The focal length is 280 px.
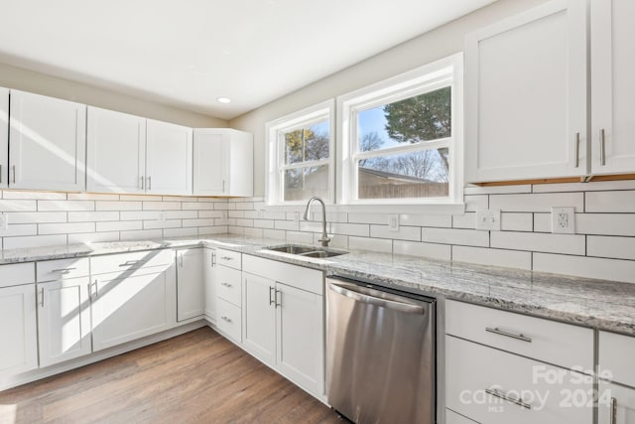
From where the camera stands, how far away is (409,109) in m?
2.12

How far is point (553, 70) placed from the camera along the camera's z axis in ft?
3.92

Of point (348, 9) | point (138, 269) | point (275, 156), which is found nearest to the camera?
point (348, 9)

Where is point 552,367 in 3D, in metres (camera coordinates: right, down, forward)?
(0.82, 0.54, 0.98)

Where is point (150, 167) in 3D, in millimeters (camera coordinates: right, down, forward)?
(-1681, -449, 2824)

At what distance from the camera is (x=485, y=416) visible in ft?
3.69

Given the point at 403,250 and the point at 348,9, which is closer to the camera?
the point at 348,9

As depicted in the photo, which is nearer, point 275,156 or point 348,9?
point 348,9

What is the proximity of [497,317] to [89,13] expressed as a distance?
2.72m

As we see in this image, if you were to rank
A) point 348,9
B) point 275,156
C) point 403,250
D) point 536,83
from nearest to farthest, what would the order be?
point 536,83
point 348,9
point 403,250
point 275,156

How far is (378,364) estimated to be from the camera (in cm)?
142

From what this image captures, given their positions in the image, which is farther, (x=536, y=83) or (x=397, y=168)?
(x=397, y=168)

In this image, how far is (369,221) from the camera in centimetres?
222

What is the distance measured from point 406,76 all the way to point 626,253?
5.14 ft

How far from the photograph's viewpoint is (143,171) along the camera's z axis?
2777 millimetres

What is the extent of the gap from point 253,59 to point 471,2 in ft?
5.02

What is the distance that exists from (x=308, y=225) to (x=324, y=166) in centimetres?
60

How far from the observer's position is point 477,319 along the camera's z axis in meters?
1.14

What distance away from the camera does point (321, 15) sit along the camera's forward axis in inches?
68.4

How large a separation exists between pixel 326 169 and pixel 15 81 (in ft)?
8.87

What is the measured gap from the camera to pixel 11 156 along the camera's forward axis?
211 cm

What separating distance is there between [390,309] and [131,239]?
283 centimetres

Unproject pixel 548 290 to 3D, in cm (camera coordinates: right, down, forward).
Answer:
(96, 33, 117)
